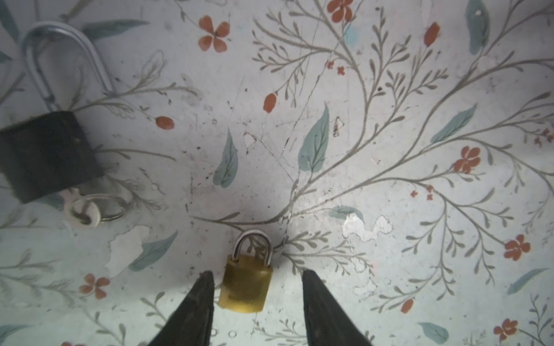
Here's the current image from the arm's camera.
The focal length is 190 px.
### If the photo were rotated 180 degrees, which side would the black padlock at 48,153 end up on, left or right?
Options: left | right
right

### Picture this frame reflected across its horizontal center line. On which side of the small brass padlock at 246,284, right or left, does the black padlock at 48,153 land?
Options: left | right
left

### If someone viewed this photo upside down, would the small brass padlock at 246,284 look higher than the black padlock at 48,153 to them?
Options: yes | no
yes

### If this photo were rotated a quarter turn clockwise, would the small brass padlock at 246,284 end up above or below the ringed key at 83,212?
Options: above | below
below

